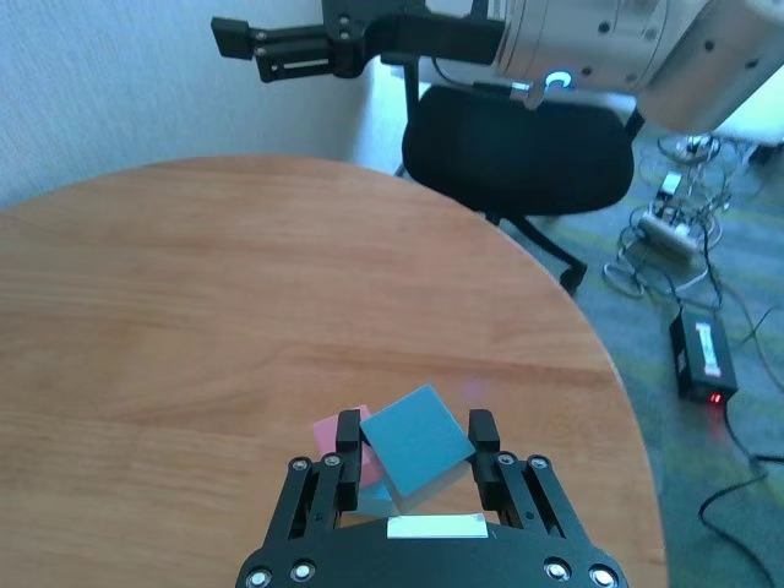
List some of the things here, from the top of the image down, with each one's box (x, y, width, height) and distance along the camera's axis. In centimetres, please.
black office chair: [401, 61, 243, 233]; 108.7 cm
white power strip: [638, 212, 61, 49]; 148.0 cm
black power adapter: [670, 309, 67, 95]; 116.0 cm

